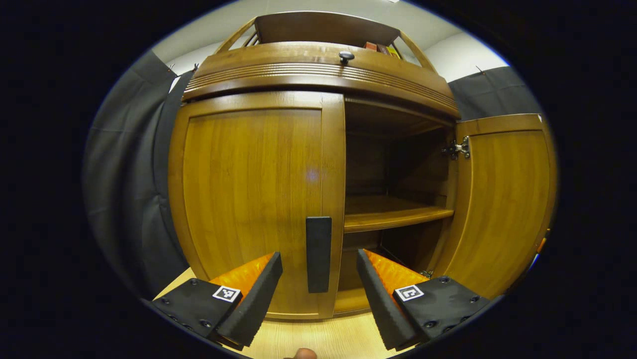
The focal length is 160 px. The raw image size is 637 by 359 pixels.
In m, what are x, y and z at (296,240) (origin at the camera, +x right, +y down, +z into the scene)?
(-0.030, 0.093, 0.207)

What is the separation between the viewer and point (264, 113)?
189mm

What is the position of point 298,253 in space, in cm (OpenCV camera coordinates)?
(-2.9, 11.9, 20.9)

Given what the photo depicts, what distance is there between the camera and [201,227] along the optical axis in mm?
187

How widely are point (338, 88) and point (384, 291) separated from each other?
0.861 feet

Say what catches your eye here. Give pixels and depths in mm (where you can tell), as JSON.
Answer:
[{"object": "drawer knob", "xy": [346, 55]}, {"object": "shelf", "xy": [392, 212], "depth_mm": 299}, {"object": "black vertical handle", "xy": [318, 254], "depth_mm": 180}, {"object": "wooden shoe cabinet", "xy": [318, 75], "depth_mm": 182}]

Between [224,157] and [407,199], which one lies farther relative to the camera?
[407,199]

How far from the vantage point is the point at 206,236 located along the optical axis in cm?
18.9

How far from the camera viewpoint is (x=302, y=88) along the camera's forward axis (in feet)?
0.625

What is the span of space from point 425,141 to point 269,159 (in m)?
0.408

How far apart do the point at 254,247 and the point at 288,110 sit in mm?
224

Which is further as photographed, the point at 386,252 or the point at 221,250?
the point at 386,252

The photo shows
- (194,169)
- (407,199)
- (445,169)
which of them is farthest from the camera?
(407,199)

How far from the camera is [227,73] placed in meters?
0.164

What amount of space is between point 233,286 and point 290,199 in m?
0.143

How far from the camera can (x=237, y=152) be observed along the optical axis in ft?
0.624

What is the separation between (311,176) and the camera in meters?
0.206

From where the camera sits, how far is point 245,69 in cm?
16.8
